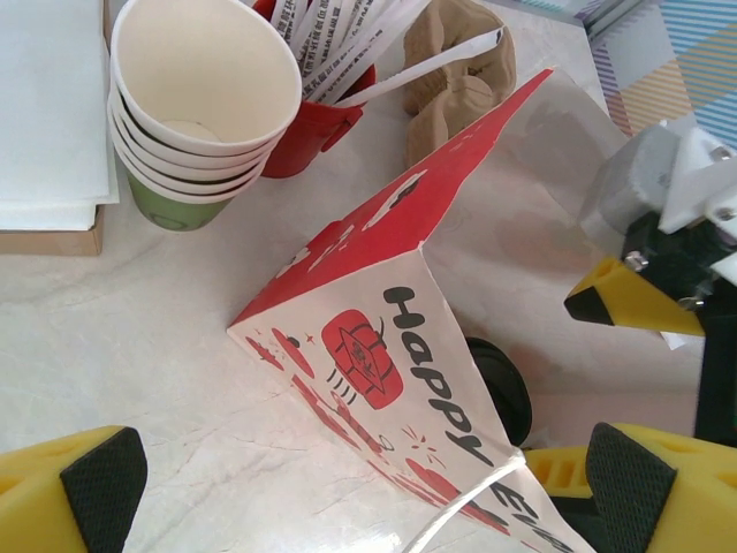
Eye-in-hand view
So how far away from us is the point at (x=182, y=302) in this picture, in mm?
349mm
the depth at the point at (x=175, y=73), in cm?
26.3cm
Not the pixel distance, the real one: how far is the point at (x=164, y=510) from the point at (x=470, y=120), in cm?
41.3cm
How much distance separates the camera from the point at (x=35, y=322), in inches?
11.9in
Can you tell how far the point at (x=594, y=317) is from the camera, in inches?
9.5in
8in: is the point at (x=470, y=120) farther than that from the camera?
yep
